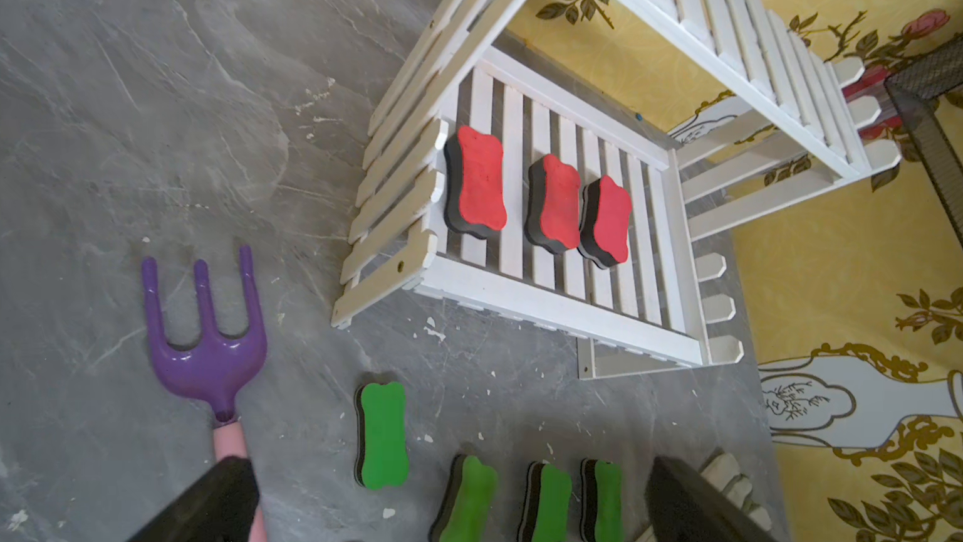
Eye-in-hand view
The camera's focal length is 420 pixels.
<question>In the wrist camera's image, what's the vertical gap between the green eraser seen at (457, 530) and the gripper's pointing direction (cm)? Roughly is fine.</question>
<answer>down: 25</answer>
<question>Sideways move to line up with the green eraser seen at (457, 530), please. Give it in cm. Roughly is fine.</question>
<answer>right: 1</answer>
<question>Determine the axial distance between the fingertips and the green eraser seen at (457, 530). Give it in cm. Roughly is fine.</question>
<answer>14</answer>
